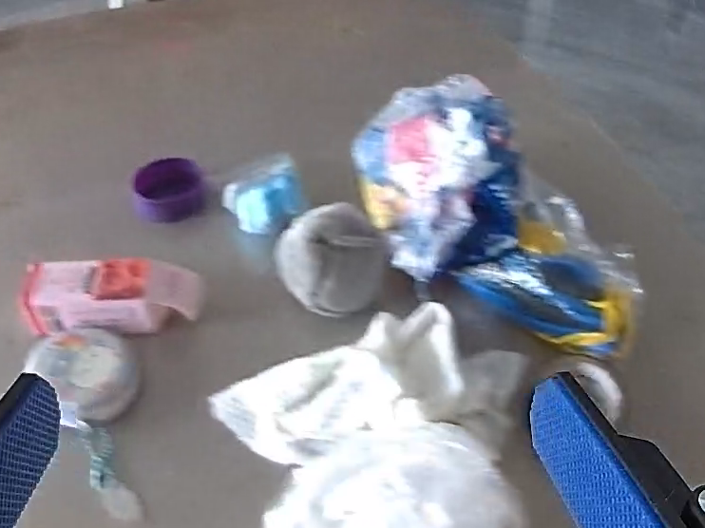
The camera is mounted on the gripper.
Give me the width of the purple cup, please. No need to be exact. Reply in plain English.
I'd put it at 49 millimetres.

